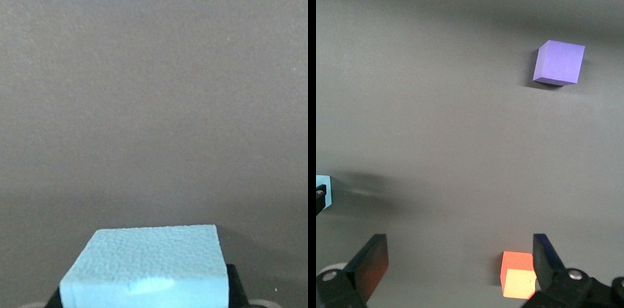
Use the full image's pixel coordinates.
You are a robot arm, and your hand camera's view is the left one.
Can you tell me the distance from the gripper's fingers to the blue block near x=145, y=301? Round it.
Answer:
0.04 metres
